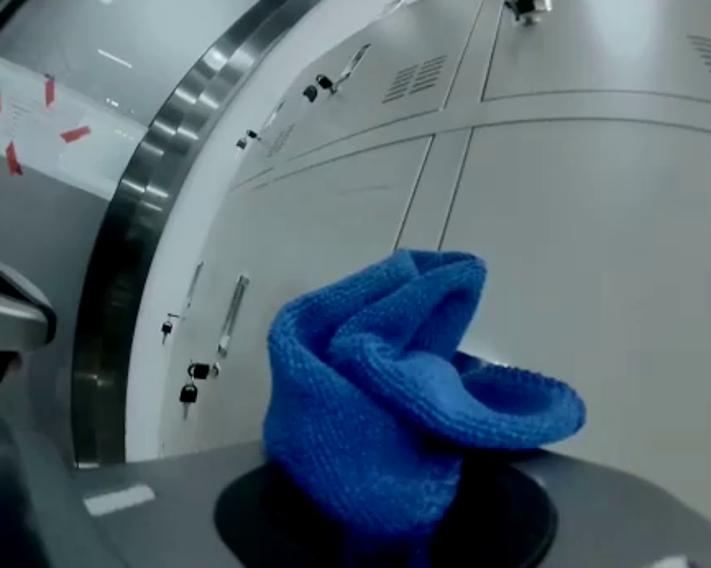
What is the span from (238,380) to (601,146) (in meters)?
0.352

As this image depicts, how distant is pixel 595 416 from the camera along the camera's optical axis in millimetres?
61

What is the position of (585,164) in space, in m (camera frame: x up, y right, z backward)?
(0.064, 0.116, -0.089)

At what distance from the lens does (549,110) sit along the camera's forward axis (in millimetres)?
110

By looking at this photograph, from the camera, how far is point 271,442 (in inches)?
2.64

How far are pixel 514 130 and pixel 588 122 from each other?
0.046 metres

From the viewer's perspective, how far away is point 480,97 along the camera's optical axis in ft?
0.495

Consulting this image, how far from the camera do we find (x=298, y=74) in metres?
0.655

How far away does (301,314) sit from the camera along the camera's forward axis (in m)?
0.077

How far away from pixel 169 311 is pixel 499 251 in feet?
2.265

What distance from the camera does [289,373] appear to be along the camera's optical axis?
6.6 centimetres

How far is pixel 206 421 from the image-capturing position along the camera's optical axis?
0.293 m

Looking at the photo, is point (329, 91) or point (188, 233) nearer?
point (329, 91)

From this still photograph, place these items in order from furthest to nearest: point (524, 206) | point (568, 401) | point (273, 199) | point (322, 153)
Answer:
point (273, 199) > point (322, 153) > point (524, 206) > point (568, 401)

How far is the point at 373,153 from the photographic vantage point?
8.35 inches

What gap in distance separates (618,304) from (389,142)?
205 millimetres

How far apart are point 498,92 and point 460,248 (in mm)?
134

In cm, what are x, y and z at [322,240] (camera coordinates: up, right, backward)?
(3.8, -2.9, -21.7)

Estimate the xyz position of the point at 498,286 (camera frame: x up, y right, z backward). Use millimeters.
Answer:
(-1, 68, -106)

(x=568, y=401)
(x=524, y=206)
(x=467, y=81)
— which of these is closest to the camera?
(x=568, y=401)

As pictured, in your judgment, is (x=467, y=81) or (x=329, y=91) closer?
(x=467, y=81)

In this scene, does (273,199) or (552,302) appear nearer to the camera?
(552,302)

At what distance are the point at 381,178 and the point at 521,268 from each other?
5.21 inches
